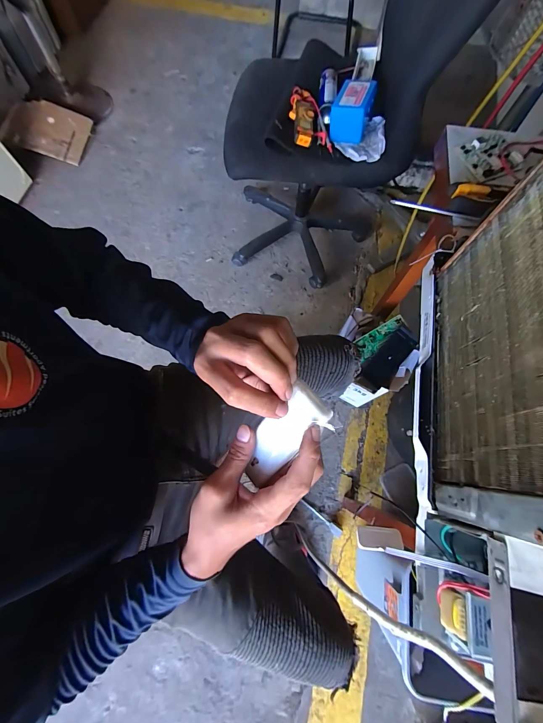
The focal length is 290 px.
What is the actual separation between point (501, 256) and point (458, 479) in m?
0.209

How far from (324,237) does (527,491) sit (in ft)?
4.371

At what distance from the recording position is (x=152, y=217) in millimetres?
1366

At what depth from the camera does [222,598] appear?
450 mm

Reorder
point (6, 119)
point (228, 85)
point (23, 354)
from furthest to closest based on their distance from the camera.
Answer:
1. point (228, 85)
2. point (6, 119)
3. point (23, 354)

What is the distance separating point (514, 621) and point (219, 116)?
2.041 m

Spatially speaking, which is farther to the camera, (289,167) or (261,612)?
(289,167)

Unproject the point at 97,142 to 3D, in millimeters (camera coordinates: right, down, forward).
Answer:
(-874, -1102, 1475)

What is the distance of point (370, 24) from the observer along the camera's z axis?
176.6cm

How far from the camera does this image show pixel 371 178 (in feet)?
2.654

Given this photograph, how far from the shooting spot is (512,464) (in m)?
0.217

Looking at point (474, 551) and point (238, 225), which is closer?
point (474, 551)

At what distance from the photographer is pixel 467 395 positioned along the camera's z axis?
0.282m

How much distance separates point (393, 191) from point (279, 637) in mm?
1662

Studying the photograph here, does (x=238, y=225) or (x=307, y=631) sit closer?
(x=307, y=631)

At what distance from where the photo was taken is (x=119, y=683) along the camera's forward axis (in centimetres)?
84.3

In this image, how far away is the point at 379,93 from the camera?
0.772m

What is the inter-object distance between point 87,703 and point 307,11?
3.383 metres

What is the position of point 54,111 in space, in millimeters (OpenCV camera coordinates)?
(-1038, -1196, 1400)

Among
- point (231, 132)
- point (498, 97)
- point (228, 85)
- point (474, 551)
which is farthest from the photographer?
point (228, 85)

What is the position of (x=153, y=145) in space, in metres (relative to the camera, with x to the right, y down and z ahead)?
(-0.603, -1.107, 1.501)

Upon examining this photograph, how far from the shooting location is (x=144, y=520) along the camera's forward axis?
398 millimetres

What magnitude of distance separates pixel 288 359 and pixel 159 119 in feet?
6.356
